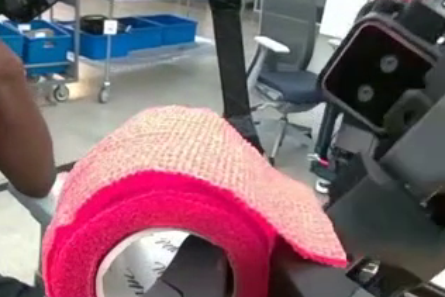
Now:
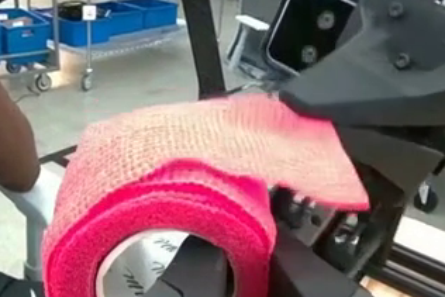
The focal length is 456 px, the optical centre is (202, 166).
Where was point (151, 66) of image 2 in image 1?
[167, 82]
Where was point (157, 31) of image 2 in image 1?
[174, 48]
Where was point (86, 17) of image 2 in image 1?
[107, 31]
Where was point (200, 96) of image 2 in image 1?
[224, 116]
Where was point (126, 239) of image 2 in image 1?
moved
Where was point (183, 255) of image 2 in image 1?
on the gripper
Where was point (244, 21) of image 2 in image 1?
[262, 42]
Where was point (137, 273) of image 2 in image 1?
moved
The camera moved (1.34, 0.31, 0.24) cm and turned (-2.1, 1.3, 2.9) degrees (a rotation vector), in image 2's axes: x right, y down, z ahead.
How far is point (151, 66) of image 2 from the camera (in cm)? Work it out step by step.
Same point in image 1: (167, 82)
Lens distortion: small
Corrected for the turn = (167, 82) rotated by (2.1, -1.3, -2.9) degrees = (152, 67)
Parallax in x = 152 - 151 = 1 px, too small to triangulate
Depth by eye ≈ 414.8 cm
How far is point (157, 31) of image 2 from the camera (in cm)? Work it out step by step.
Same point in image 1: (174, 48)
Lens distortion: small
Corrected for the turn = (174, 48) rotated by (2.1, -1.3, -2.9) degrees = (157, 32)
Parallax in y = 32 - 31 = 1 px, too small to triangulate
Depth by eye ≈ 415.7 cm
